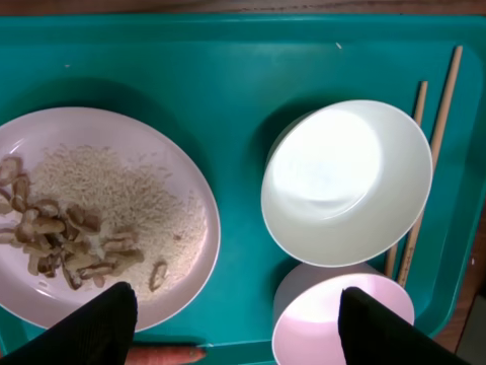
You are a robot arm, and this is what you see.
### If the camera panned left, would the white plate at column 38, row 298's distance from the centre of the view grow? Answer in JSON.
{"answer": "no"}

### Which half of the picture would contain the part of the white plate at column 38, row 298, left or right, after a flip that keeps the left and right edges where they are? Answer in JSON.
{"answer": "left"}

